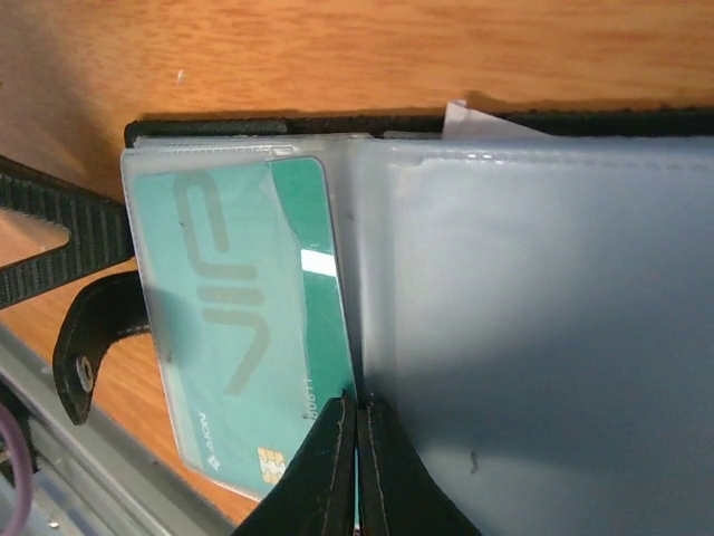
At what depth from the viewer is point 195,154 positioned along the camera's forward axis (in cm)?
10.0

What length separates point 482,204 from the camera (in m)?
0.070

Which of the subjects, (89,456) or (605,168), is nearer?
(605,168)

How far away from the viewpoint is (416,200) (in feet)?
0.250

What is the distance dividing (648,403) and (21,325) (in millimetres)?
260

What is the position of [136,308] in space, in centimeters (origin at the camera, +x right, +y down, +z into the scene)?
(-6.3, 1.3, 12.6)

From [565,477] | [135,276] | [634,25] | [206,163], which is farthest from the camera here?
[135,276]

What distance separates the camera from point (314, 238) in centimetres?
8.7

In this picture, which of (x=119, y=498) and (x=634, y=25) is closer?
(x=634, y=25)

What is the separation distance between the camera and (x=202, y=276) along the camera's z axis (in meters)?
0.109

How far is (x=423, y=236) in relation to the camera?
0.254ft

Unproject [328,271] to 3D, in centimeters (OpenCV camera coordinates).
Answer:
(-0.5, 0.1, 8.8)

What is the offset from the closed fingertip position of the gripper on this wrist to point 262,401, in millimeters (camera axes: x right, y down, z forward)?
(-24, 1, 16)

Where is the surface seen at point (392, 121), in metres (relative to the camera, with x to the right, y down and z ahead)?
(0.007, -0.026, 0.078)

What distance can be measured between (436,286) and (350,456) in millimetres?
32

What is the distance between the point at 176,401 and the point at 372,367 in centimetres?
7.3

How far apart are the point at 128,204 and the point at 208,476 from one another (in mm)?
87

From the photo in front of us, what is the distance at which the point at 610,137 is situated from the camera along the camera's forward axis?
6.0 centimetres

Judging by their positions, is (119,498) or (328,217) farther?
(119,498)

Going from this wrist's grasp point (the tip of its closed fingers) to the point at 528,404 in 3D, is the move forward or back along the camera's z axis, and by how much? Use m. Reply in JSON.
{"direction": "back", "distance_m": 0.019}

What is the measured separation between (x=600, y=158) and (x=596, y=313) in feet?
0.076

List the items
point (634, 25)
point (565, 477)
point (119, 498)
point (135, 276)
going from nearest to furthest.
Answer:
point (634, 25)
point (565, 477)
point (135, 276)
point (119, 498)

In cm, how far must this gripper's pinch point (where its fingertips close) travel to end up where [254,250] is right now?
4.3

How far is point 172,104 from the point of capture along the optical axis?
0.358 feet

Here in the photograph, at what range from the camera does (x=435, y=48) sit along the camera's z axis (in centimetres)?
7.0

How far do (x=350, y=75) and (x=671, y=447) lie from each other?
8.1 centimetres

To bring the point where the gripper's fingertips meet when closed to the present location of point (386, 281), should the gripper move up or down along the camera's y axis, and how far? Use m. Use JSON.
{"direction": "up", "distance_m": 0.031}
